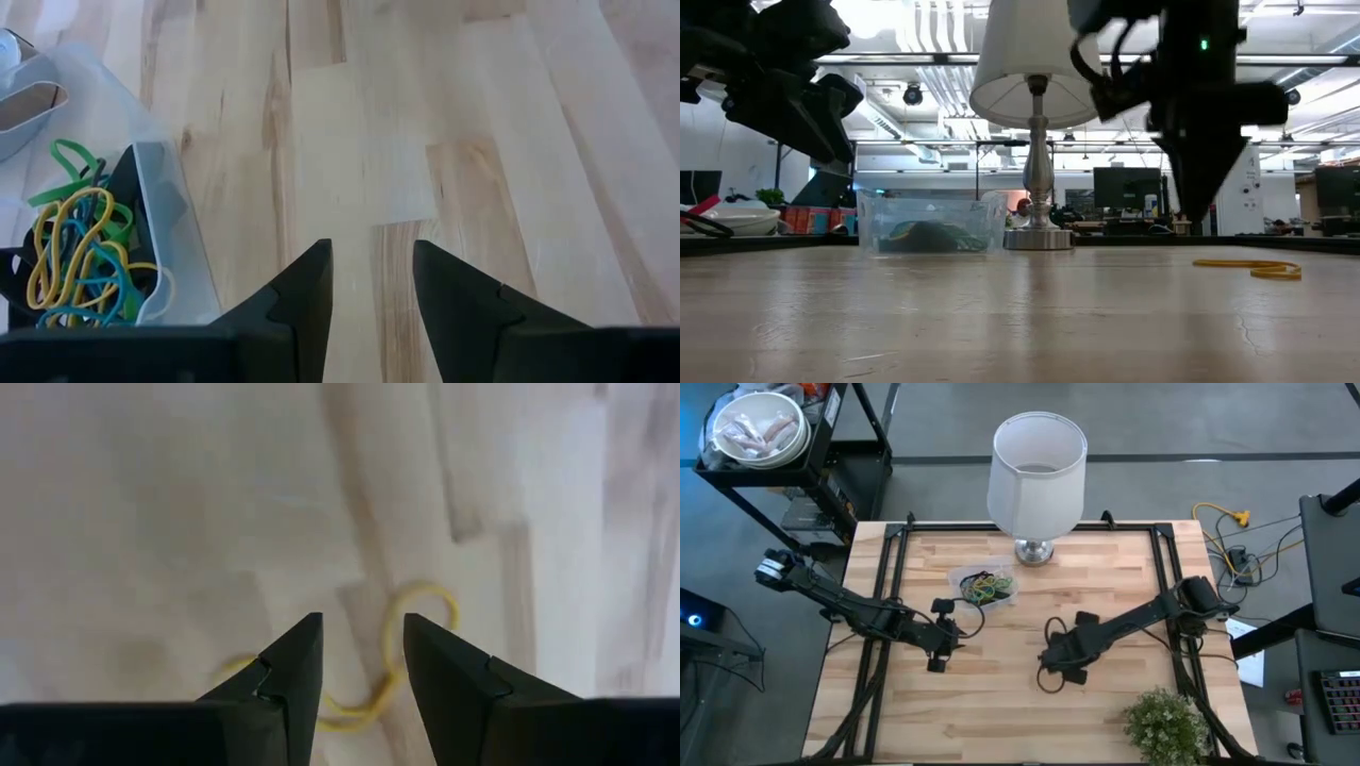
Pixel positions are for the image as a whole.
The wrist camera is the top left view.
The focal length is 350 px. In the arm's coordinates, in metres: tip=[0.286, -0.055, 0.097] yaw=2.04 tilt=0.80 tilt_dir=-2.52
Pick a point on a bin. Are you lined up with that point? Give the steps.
Bin: at (175, 230)
Spot straight below the gripper: (387, 299)
Gap right in the image ≈ -0.142 m
Gap up in the image ≈ 0.048 m
Image right, in the arm's axes = (cos(yaw), sin(yaw)) = (cos(2.04), sin(2.04)) = (-0.452, 0.892)
Image up, in the arm's axes = (-sin(yaw), cos(yaw)) = (-0.892, -0.452)
Move = gap right × image right + gap up × image up = -0.142 × (-0.452, 0.892) + 0.048 × (-0.892, -0.452) = (0.021, -0.148) m
New position = tip + move = (0.286, -0.055) + (0.021, -0.148) = (0.307, -0.203) m
Length of the move = √(0.021² + (-0.148)²) = 0.149 m
Lined up (within 0.02 m)? 0.149 ≥ 0.02, so no
